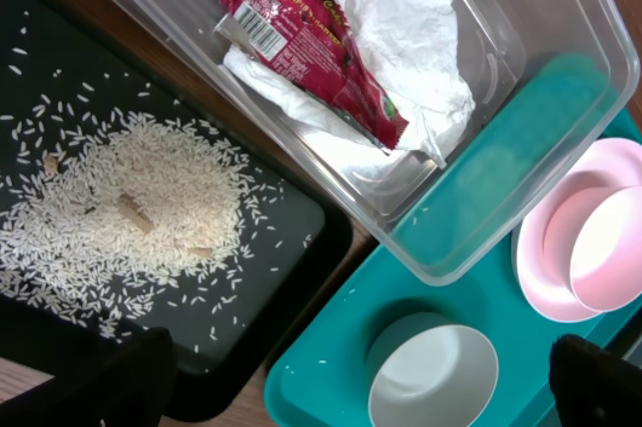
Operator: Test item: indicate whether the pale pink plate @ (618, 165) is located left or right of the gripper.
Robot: Right for the pale pink plate @ (618, 165).
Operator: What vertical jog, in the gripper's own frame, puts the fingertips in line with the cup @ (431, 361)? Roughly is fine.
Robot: For the arm to point straight at the cup @ (431, 361), its up/down shift in gripper coordinates is 22 centimetres down.
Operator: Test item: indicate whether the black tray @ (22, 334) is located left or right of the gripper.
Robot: Left for the black tray @ (22, 334).
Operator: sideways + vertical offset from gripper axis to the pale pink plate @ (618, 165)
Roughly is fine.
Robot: Shift 24 centimetres to the right and 5 centimetres down.
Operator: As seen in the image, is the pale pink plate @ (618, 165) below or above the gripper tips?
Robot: The pale pink plate @ (618, 165) appears above the gripper tips in the image.
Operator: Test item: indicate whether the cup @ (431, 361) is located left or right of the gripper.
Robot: Right for the cup @ (431, 361).
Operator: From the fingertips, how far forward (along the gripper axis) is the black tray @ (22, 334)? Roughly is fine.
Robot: About 12 centimetres, forward only.
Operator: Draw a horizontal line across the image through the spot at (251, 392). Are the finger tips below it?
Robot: No.
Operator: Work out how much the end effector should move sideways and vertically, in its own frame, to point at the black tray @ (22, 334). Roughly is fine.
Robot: To center the black tray @ (22, 334) on the tool axis, the gripper moves 22 centimetres to the left and 11 centimetres down.
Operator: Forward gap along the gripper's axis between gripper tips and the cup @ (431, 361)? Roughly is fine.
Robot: 20 centimetres along the approach axis.
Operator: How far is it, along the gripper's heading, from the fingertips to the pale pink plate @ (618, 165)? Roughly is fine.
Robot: 29 centimetres in the pointing direction.
